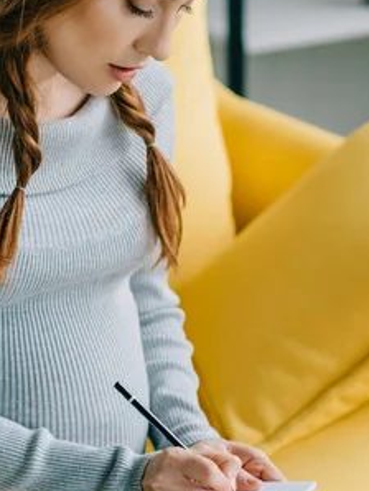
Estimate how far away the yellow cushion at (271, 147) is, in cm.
218.8
